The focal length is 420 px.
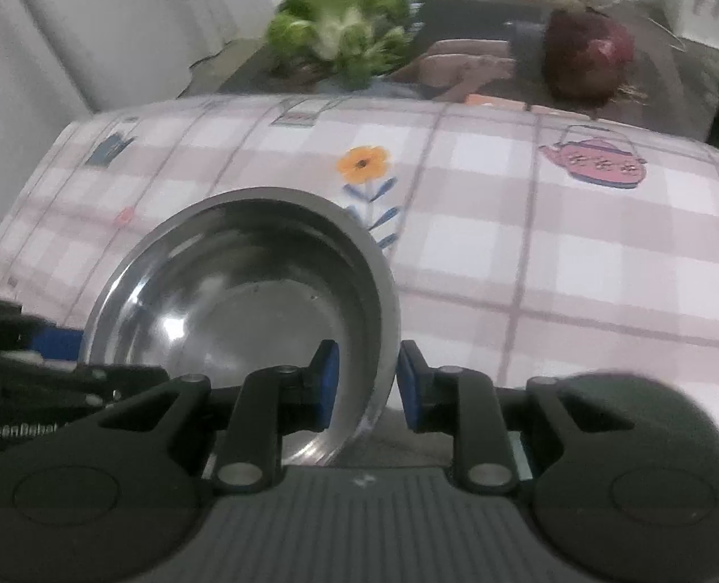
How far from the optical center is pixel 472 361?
7.84 inches

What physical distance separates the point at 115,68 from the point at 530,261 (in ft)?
4.785

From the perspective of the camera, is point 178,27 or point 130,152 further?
point 178,27

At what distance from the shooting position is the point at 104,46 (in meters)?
1.025

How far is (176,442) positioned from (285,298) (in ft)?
0.447

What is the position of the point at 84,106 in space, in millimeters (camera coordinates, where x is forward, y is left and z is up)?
(1037, 878, 560)

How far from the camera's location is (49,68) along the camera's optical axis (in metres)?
0.858

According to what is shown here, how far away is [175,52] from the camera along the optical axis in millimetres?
1280

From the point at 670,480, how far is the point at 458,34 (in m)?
0.520

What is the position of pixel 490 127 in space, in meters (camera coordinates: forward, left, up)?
(0.275, -0.094, 0.115)

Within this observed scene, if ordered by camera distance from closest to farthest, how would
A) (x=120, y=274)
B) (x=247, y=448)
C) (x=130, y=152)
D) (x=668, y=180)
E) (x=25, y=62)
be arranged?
(x=247, y=448) → (x=120, y=274) → (x=668, y=180) → (x=130, y=152) → (x=25, y=62)

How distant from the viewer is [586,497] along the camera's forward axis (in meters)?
0.049

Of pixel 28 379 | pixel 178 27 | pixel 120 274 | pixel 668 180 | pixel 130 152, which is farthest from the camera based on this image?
pixel 178 27

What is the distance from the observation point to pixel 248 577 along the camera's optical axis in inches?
1.55

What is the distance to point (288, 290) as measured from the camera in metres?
0.202

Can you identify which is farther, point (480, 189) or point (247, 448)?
point (480, 189)

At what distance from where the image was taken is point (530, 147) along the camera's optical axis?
25.7 cm

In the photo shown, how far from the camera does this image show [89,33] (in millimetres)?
948

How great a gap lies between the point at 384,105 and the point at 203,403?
11.69 inches

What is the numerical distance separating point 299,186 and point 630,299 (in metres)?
0.219

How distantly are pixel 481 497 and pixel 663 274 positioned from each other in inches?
8.28

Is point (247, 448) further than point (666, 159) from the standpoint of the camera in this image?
No

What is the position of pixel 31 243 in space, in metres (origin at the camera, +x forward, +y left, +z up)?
(0.331, 0.331, 0.039)
